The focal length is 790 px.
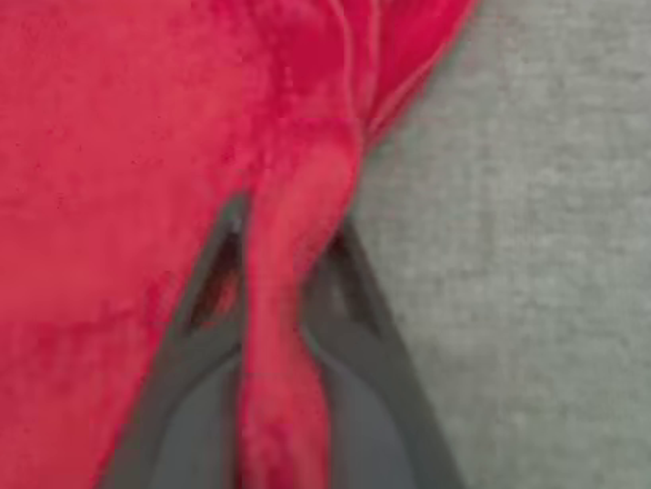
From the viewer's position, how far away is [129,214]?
0.101 metres

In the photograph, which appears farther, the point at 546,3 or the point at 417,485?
the point at 546,3

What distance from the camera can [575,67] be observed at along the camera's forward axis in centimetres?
10.4

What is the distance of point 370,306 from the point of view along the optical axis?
0.083 metres

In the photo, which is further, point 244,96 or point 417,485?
point 244,96

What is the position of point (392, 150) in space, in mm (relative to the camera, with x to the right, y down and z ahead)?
(9, -13, 102)

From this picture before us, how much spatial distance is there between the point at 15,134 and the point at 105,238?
0.023m

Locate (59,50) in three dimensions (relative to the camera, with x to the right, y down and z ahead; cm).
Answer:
(-4.0, -2.9, 11.2)

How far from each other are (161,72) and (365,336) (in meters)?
0.052

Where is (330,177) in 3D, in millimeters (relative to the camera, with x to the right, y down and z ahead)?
(0, -8, 93)

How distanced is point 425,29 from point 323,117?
0.021 meters

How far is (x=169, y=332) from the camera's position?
0.083 meters

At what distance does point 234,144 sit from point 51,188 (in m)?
0.026

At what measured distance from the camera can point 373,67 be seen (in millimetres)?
100

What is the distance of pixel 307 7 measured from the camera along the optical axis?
105mm

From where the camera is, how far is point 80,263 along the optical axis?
0.099m

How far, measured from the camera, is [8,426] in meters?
0.092

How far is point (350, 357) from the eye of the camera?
77mm

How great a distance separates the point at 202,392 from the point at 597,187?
5.5cm

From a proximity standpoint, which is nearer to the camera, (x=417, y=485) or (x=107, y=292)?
(x=417, y=485)

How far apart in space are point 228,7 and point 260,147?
25 mm
